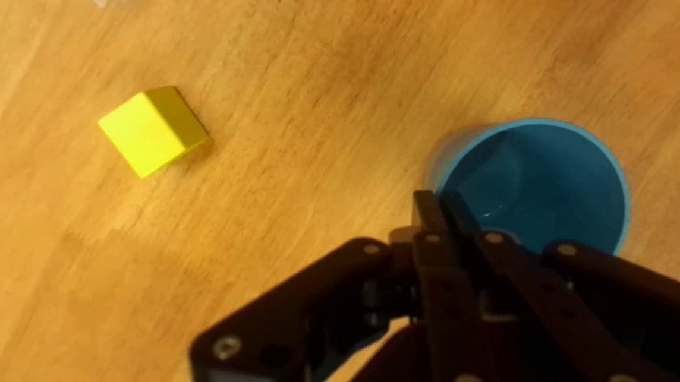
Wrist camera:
- Give your best guess for how wide the small yellow block is. I need it in cm.
- approximately 4.0 centimeters
- Tell me the distance from the camera to the small yellow block. I need it in cm.
- approximately 21.1 centimeters
- Depth reading at the blue cup, in cm?
- approximately 23.0 centimeters
